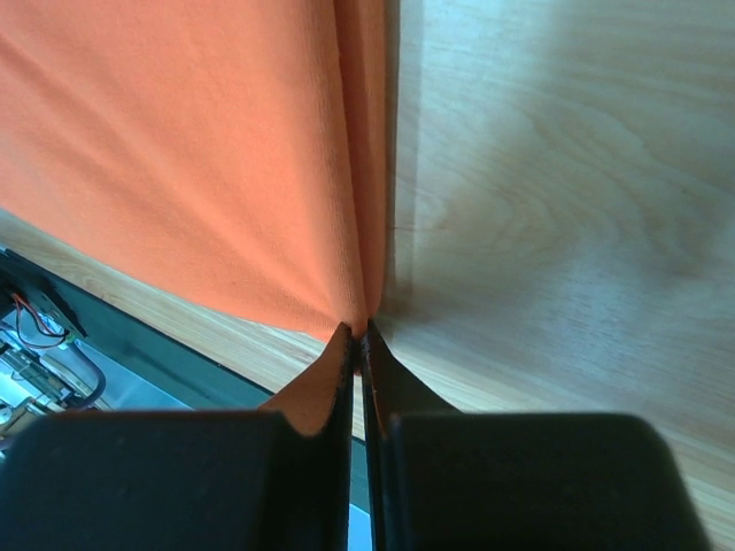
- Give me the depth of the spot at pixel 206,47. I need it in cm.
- about 9.6 cm
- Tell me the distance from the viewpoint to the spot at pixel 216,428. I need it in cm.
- about 3.4 cm
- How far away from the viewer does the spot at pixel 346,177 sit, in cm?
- about 10.2 cm
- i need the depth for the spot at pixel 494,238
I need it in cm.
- about 9.6 cm
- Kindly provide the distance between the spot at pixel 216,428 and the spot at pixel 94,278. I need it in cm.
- about 29.7 cm
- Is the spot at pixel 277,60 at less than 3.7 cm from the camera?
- no
